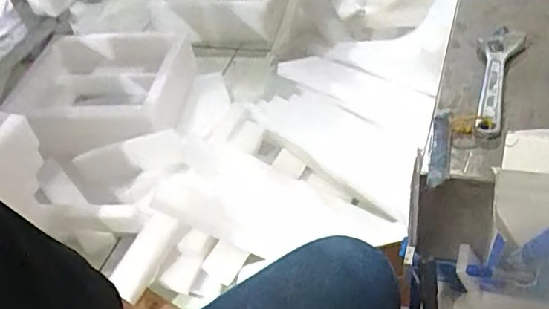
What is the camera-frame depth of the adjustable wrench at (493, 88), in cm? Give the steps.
Opposite edges: (505, 27), (476, 132)
Actual size across the line of sight ≈ 10.9 cm
Size in the image = √((505 - 476)² + (132 - 27)²) = 109 px
Focal length ≈ 570 px
Distance from the camera = focal length × actual size / size in the image = 570 × 10.9 / 109 = 57.0 cm
